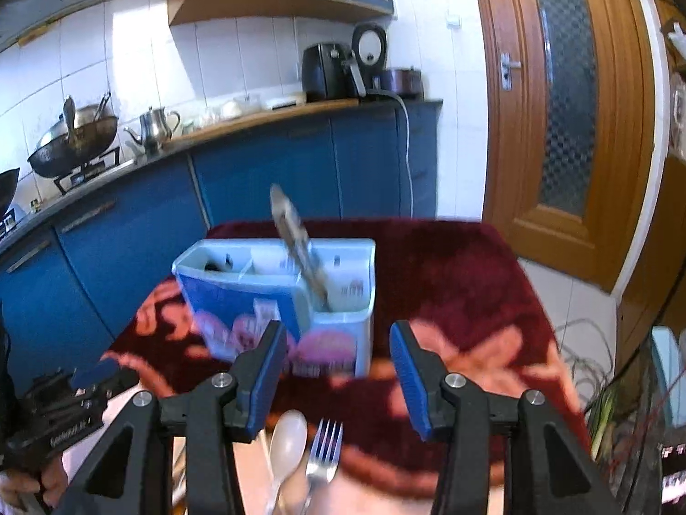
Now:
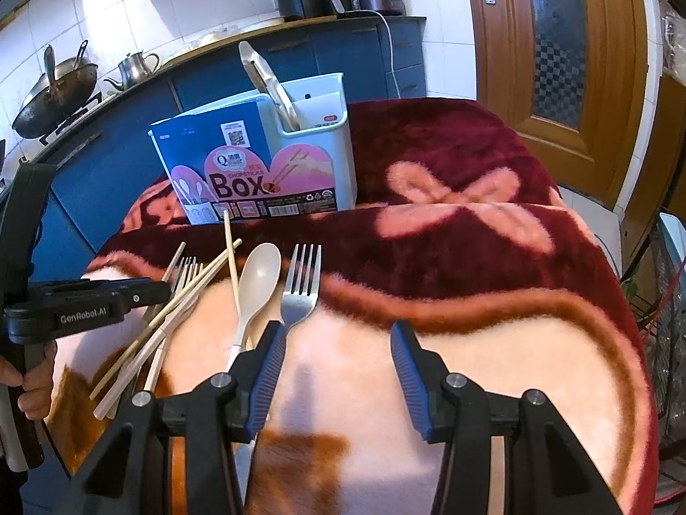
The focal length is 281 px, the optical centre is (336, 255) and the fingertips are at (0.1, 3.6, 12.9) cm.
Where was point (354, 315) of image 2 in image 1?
[367, 482]
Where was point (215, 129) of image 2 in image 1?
[247, 298]
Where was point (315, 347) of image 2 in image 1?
[335, 505]
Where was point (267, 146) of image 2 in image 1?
[297, 325]
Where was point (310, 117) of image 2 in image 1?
[337, 281]
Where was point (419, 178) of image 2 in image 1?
[431, 339]
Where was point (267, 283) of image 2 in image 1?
[295, 453]
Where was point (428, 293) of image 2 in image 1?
[428, 467]
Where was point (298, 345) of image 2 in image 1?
[321, 505]
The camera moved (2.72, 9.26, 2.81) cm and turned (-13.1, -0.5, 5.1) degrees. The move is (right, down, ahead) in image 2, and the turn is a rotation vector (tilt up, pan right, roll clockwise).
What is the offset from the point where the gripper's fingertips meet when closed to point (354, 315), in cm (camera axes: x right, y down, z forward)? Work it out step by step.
In image 1: (367, 482)
Lens distortion: too large to triangulate
Depth ≈ 16.3 cm
Right of the camera = (x - centre x) · depth / focal length = (354 - 336) · 16.3 / 281 = 1.0 cm
Down from the camera = (y - centre y) · depth / focal length = (315 - 255) · 16.3 / 281 = 3.5 cm
Offset = (right, down, depth) - fingertips = (1.0, 3.5, 16.3) - (0.1, 3.6, 12.9) = (0.9, -0.1, 3.4) cm
If I closed now, would that point be between the fingertips? no
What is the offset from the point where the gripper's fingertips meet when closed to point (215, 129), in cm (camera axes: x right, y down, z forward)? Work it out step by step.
In image 1: (247, 298)
Lens distortion: too large to triangulate
Depth ≈ 18.9 cm
Right of the camera ≈ -9.5 cm
Down from the camera ≈ -9.9 cm
Offset = (right, down, depth) - fingertips = (-9.5, -9.9, 18.9) - (0.1, 3.6, 12.9) = (-9.6, -13.5, 6.0) cm
If I closed now, would that point be between the fingertips? no
